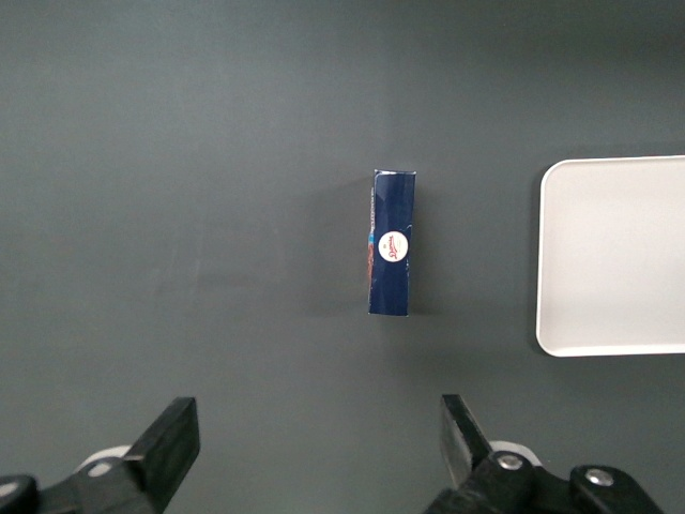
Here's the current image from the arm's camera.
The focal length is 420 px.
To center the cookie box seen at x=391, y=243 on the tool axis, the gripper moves 2.4 inches to the right and 1.0 inches up.
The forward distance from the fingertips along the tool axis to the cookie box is 11.2 inches.
